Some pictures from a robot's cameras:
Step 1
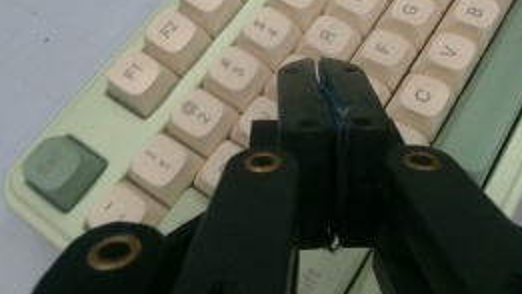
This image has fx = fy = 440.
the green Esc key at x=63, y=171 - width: 20 millimeters.
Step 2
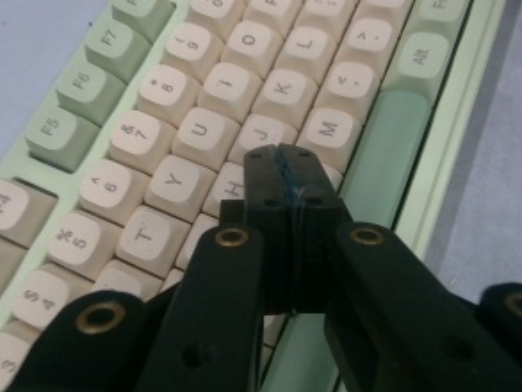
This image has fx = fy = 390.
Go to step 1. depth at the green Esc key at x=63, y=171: 130 millimeters.
